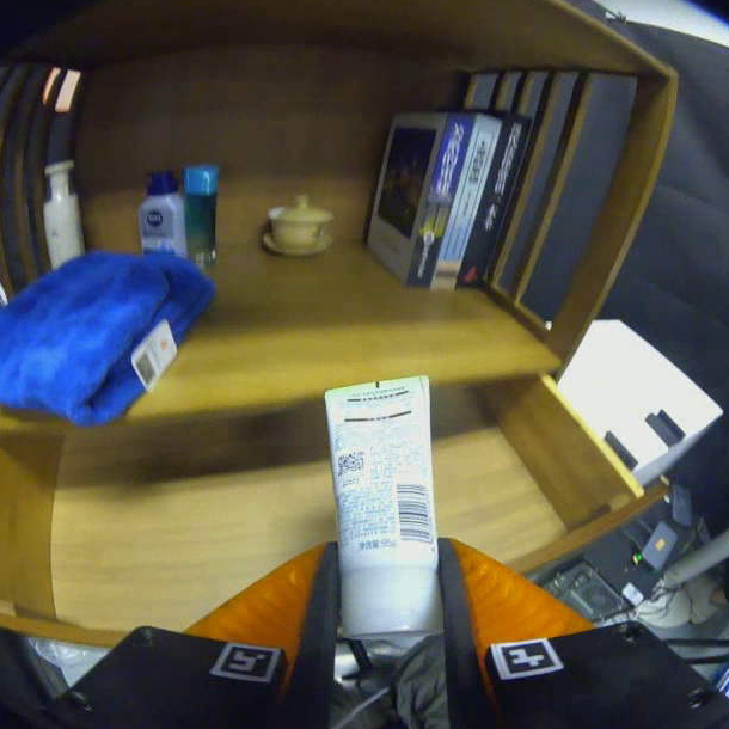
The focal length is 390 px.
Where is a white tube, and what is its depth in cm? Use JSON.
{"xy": [381, 475], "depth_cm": 13.7}
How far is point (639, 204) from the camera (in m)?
0.261
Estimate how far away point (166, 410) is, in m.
0.266
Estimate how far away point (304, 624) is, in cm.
8.4
